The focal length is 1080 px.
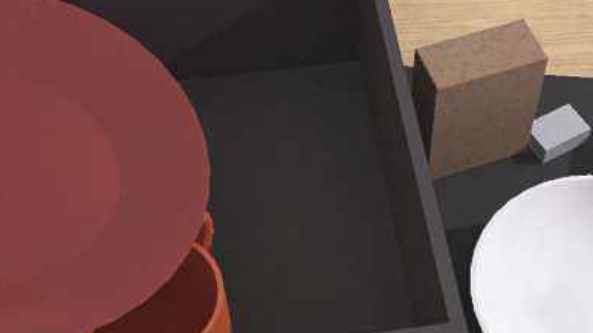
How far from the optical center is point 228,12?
746 mm

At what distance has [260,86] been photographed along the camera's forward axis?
790 millimetres

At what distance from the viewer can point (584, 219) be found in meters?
0.691

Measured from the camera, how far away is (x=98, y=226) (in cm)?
62.0

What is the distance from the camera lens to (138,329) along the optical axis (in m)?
0.672

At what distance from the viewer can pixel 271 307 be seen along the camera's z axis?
682 millimetres

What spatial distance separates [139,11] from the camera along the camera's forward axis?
0.736 meters

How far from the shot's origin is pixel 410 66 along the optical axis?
0.800 metres

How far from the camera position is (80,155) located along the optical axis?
2.106 feet
